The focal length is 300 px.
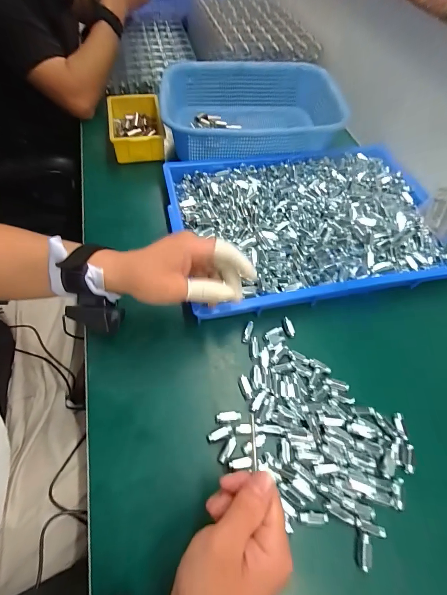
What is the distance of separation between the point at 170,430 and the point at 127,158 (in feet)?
1.529

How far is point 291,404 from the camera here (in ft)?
1.195

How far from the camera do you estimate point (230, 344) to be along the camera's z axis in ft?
1.294

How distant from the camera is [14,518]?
361mm

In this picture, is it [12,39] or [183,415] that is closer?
[183,415]

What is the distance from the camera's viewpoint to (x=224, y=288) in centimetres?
30.3

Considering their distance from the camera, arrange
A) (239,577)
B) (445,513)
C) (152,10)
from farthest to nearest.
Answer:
(152,10) → (445,513) → (239,577)

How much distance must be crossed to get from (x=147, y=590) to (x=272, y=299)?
29.9 centimetres

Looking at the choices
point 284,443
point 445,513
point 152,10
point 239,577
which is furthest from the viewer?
point 152,10

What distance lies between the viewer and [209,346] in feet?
1.288

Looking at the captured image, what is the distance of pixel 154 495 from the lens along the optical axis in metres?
0.307

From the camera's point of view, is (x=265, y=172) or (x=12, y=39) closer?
(x=265, y=172)

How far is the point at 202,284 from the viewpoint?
11.92 inches

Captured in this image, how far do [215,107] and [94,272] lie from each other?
544 millimetres

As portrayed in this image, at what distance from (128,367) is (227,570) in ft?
0.701

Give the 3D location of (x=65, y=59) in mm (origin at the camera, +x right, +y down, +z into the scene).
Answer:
(-316, -475, 542)

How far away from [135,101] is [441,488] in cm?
79.1

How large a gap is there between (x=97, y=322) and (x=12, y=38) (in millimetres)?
767

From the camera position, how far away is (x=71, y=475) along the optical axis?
15.09 inches

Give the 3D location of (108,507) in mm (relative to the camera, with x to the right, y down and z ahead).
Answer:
(-112, 202, 298)

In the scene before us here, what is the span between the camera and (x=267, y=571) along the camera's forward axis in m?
0.229

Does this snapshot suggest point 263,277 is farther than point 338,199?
No

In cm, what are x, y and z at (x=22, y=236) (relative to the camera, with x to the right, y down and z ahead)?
(-23.9, -7.4, 33.6)
